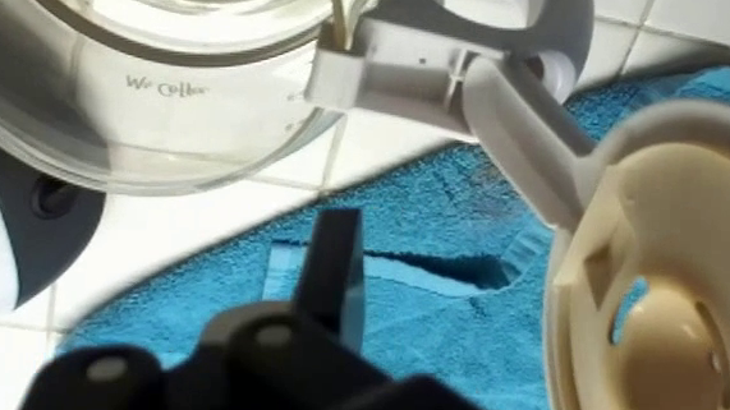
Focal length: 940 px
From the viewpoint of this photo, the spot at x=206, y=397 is 11.6 centimeters away.
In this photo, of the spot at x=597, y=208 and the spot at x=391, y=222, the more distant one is the spot at x=391, y=222.
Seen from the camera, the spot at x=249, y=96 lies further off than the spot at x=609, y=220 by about 13.4 centimeters.
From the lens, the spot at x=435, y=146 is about 42.1 centimeters away.
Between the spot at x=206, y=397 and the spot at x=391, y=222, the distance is 32.6 centimeters.
